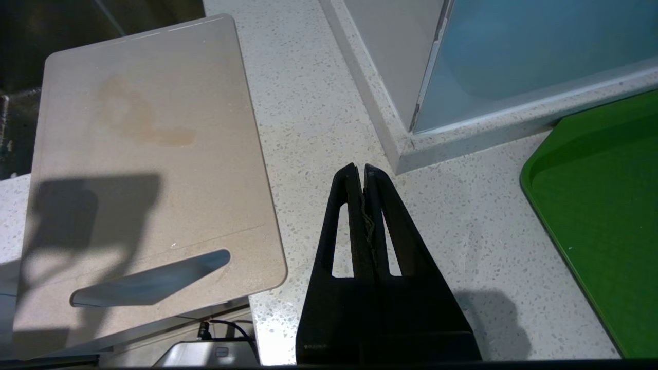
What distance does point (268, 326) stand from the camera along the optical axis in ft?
1.030

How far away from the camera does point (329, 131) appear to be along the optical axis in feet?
1.311

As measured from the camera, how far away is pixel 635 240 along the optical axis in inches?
12.80

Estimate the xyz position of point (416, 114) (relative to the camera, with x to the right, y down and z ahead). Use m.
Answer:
(0.080, -0.065, 0.305)

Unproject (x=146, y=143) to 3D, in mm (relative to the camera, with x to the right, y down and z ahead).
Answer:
(-222, -51, 404)

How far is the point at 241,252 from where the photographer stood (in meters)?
0.344

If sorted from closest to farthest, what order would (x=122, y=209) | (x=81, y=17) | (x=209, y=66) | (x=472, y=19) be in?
(x=472, y=19), (x=122, y=209), (x=209, y=66), (x=81, y=17)

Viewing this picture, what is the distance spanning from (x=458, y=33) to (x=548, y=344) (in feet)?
0.916

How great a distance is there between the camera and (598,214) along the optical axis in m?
0.339

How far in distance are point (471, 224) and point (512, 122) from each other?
0.377 feet

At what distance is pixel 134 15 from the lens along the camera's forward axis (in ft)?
2.232

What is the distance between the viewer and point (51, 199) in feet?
1.245

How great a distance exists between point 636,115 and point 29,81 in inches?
42.25

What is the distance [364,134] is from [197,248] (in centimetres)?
22.5

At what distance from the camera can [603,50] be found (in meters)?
0.299

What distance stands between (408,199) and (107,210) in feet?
1.097

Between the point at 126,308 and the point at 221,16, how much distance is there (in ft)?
1.336

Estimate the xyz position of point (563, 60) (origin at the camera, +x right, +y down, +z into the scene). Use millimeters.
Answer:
(211, -112, 295)

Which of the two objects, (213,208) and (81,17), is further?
(81,17)

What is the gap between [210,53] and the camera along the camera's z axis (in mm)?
461

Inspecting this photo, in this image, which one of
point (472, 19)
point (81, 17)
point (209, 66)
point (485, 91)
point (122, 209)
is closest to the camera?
point (472, 19)

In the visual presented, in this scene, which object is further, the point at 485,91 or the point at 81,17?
the point at 81,17

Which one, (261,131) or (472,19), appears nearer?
(472,19)
